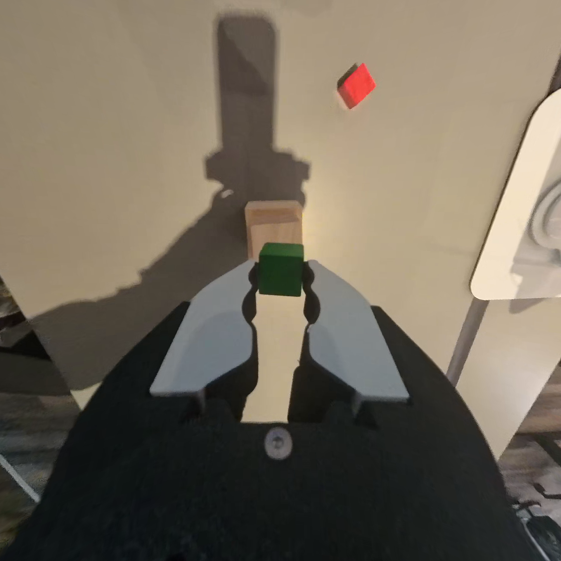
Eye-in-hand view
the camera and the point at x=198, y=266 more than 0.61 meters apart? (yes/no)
no
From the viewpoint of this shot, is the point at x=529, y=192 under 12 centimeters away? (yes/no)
no
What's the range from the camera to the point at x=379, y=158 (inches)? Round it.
About 9 inches.
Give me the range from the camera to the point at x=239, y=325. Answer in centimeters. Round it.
Around 8 centimeters.
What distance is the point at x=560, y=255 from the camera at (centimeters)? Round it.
The camera is 29 centimeters from the point at x=560, y=255.
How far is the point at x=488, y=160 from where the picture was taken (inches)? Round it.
Close to 10 inches.
